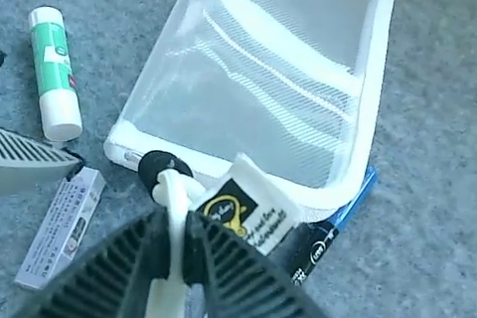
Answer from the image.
From this photo, how wide is the glue stick at (54, 75) in cm?
Answer: 1.9 centimetres.
Checking: how far is the blue pen at (339, 218) from my camera right now in cm?
Answer: 22.5 centimetres.
How far away from the viewer does the glue stick at (54, 75) sit in cm?
Answer: 24.5 centimetres.
